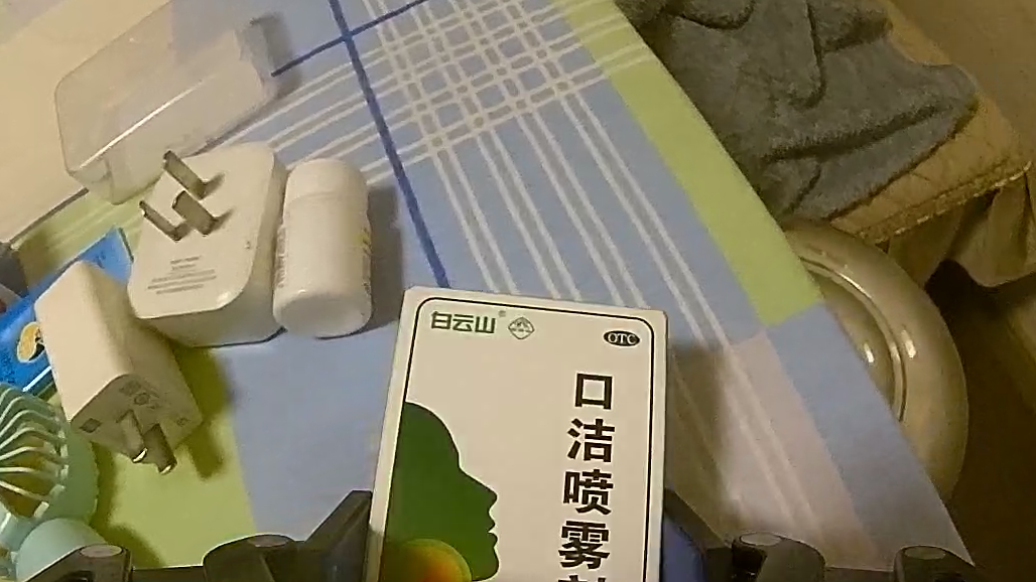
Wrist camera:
Prompt: To slide the white charger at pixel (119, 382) toward the white bottle at pixel (320, 290), which way do I push it, right or left, from the camera's view?
Response: Right.

Prompt: Project the centers of the white charger and the white bottle at pixel (320, 290) onto the image's horizontal axis. Which end of the resulting interval, right or left, comes from the white charger?
Response: Left.

Prompt: Treated as a south-up map, would the white bottle at pixel (320, 290) lie to the north of the white charger?
Response: No.

Prompt: Which is safer from a crop that removes the top part of the photo, the white charger or the white bottle at pixel (320, 290)?
Response: The white charger.

